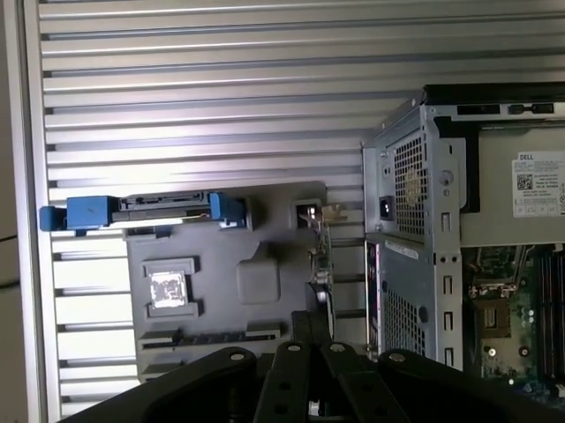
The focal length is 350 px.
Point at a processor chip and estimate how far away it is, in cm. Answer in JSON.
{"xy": [168, 285], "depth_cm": 36.2}
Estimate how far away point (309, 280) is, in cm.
37.3
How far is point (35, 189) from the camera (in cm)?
37.7
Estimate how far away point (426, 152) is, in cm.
21.3
